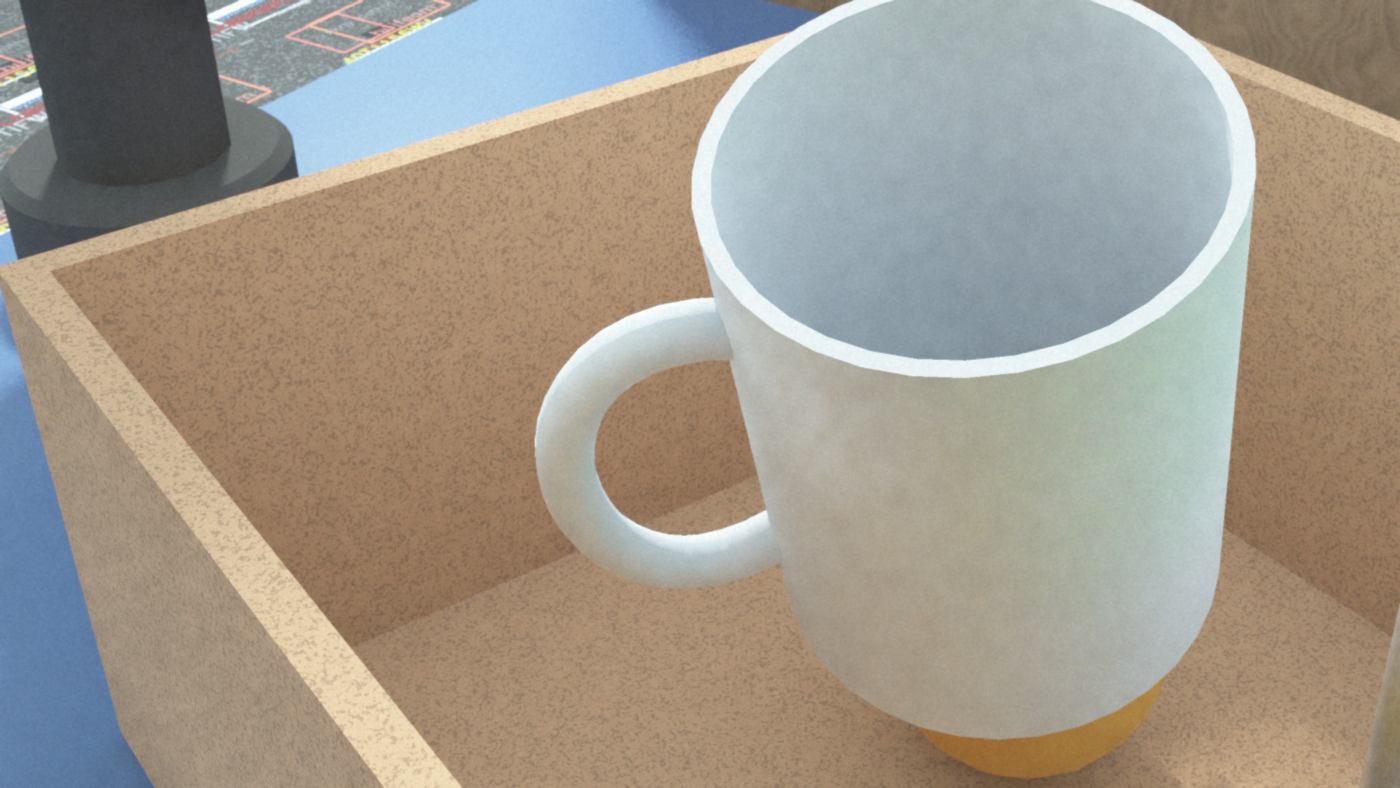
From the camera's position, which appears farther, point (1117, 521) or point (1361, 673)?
point (1361, 673)

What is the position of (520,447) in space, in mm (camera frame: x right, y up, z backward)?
(-42, -13, -442)

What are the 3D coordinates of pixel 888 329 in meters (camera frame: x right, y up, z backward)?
(0.038, 0.013, -0.372)

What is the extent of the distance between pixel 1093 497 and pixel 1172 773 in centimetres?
13.5

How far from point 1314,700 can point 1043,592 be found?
0.142 metres

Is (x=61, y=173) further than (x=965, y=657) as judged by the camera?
Yes

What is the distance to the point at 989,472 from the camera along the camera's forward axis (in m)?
0.276

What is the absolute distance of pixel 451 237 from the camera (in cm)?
40.4

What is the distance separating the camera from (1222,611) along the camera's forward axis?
1.445 feet

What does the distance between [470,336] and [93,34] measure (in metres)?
0.205

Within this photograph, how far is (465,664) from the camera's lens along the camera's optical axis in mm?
433

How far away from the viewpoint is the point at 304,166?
66.5 cm

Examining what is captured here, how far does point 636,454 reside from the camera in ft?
1.523

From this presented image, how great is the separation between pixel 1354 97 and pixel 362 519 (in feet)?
1.446

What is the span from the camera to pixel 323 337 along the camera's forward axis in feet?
1.301

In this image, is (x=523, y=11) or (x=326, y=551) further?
(x=523, y=11)

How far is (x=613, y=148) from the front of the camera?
1.371 ft
